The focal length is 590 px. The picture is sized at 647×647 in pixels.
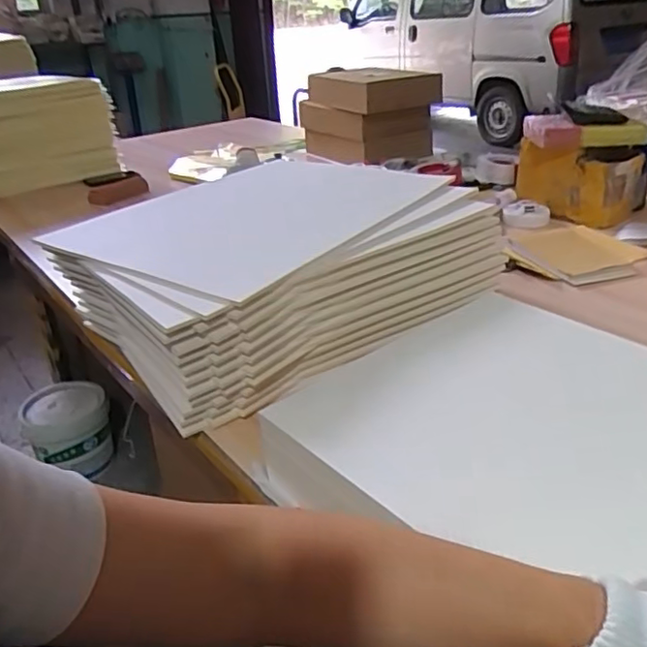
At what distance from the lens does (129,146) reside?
2444 mm

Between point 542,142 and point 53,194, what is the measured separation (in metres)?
1.494

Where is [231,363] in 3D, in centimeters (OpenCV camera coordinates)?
(-10.8, 4.7, 69.5)

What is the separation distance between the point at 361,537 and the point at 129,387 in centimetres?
109.4

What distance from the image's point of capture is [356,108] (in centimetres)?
199.3

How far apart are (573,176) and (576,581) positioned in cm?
117.6

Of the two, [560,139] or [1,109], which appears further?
[1,109]

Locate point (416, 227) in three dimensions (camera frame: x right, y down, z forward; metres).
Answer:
(0.136, -0.140, 0.865)

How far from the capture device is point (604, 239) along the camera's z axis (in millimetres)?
1239

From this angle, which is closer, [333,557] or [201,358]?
[333,557]

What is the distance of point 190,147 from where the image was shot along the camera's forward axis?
249.7 centimetres

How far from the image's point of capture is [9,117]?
71.92 inches

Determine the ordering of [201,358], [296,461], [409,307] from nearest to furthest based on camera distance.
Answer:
[296,461]
[201,358]
[409,307]

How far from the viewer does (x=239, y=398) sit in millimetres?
727

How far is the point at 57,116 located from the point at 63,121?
0.072ft

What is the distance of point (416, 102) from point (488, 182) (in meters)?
0.603

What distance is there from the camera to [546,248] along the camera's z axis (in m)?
1.215

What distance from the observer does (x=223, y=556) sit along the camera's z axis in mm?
352

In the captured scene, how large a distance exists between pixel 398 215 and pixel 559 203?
695mm

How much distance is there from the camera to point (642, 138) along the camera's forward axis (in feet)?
4.170

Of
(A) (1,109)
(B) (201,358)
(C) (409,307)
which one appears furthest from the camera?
(A) (1,109)

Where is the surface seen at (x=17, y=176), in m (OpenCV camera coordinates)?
(-0.984, -0.473, 1.911)

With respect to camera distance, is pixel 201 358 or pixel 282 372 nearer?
pixel 201 358
